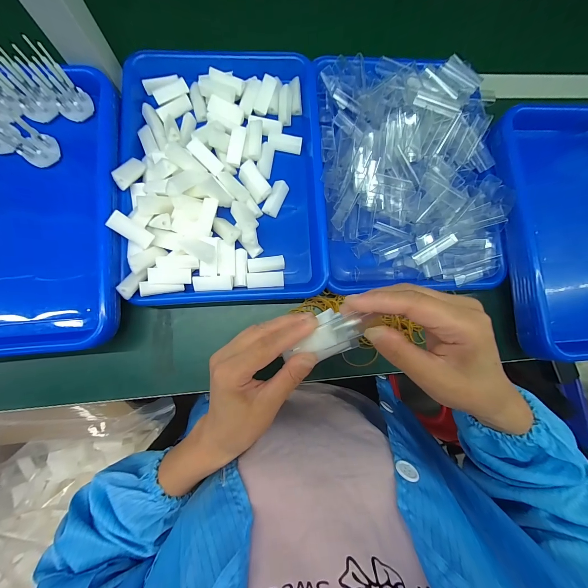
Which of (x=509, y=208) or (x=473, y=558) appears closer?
(x=473, y=558)

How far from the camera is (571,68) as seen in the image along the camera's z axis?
49.78 inches

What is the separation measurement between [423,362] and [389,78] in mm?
359

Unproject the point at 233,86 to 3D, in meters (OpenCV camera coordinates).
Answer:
(-0.077, -0.267, 0.347)

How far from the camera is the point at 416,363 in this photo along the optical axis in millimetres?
187

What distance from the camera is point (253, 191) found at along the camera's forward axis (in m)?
0.347

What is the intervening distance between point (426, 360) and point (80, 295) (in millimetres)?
358

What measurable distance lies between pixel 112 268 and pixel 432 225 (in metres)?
0.378

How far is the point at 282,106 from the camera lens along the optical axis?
1.190 feet

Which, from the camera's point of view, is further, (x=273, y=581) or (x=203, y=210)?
(x=203, y=210)

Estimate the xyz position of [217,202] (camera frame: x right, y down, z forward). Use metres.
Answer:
(-0.092, -0.109, 0.322)

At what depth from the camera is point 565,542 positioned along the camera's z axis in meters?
0.221

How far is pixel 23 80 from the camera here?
301mm

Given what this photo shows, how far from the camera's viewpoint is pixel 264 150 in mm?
357

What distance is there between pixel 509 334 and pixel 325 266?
267mm

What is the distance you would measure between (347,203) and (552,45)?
1950 millimetres

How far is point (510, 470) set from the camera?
23.3cm

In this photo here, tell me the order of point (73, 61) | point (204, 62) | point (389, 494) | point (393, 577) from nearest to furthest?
point (393, 577)
point (389, 494)
point (73, 61)
point (204, 62)

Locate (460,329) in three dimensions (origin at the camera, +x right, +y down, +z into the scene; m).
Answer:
(0.104, 0.022, 0.168)

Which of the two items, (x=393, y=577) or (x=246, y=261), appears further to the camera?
(x=246, y=261)

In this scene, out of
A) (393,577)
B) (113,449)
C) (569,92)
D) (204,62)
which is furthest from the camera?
(569,92)

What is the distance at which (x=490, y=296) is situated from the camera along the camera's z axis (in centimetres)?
38.2

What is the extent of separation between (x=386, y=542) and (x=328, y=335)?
15.0cm
